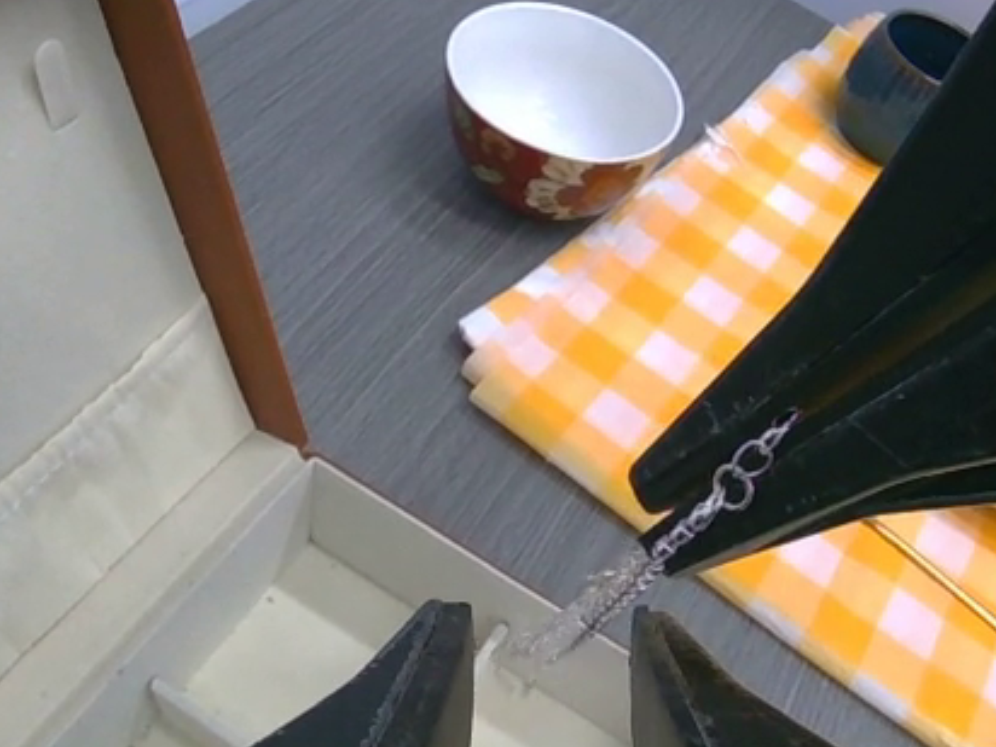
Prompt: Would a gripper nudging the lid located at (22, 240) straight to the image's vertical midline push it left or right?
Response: right

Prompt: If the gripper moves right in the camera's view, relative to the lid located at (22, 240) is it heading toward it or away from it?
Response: away from it

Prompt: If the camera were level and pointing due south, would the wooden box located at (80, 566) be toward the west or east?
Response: east

